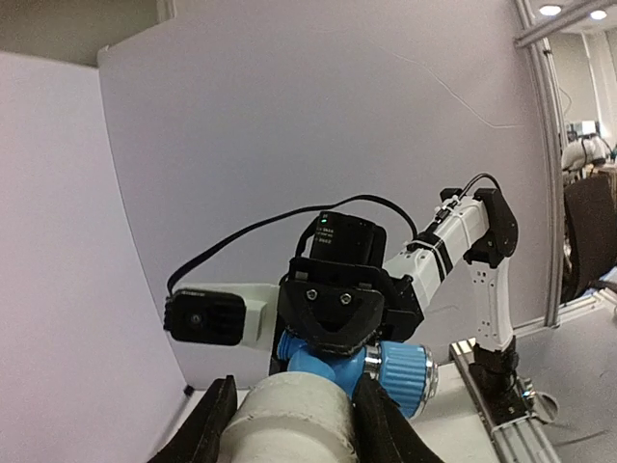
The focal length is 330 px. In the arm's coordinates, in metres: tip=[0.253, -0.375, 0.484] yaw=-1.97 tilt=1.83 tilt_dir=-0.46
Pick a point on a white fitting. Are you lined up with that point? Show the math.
White fitting: at (294, 419)
Going straight down, the gripper lands at: (301, 391)
Offset right in the image ≈ 0.000 m
Offset up in the image ≈ -0.020 m
Image right, in the arm's axes = (cos(yaw), sin(yaw)) = (cos(-1.97), sin(-1.97)) = (-0.389, -0.921)
Image up, in the arm's axes = (-sin(yaw), cos(yaw)) = (0.921, -0.389)
Move = offset right × image right + offset up × image up = 0.000 × (-0.389, -0.921) + (-0.020) × (0.921, -0.389) = (-0.018, 0.008) m
New position = tip + move = (0.253, -0.375) + (-0.018, 0.008) = (0.235, -0.367) m
Distance to move = √((-0.018)² + 0.008²) = 0.01970 m
Lined up (within 0.02 m)? 0.01970 < 0.02, so yes
